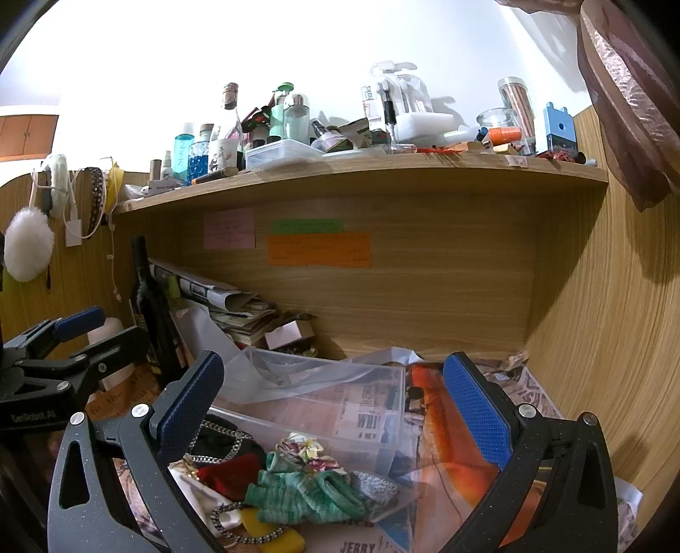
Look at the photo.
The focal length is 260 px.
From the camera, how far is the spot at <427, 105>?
34.1 cm
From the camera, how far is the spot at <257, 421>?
24.7 cm
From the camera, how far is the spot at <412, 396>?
39.1 cm
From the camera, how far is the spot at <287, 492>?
17.5 cm
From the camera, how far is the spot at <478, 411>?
7.6 cm
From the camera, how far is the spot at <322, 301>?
51.0 cm
